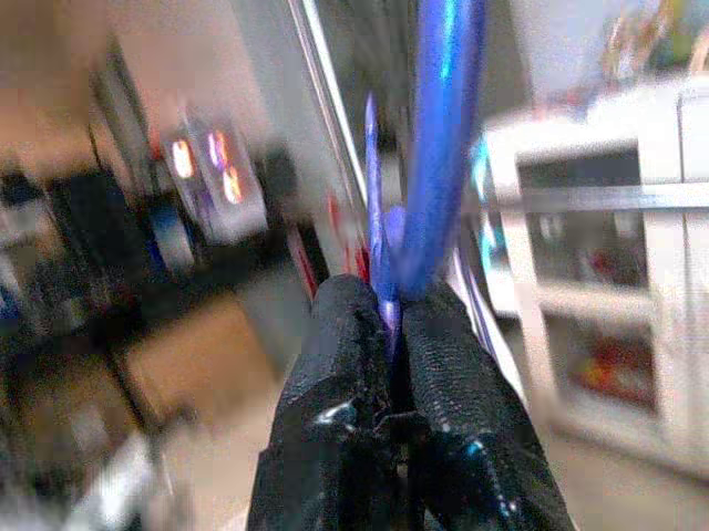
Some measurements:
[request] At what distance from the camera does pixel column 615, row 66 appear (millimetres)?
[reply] 1025 millimetres
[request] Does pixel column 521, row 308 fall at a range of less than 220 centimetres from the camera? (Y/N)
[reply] Y
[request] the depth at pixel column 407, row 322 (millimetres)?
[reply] 74 millimetres
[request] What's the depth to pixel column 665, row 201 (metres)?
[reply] 0.767 metres
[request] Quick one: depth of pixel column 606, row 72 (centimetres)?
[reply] 104.6 centimetres
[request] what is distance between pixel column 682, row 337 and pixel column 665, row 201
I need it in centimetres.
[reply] 26.3 centimetres
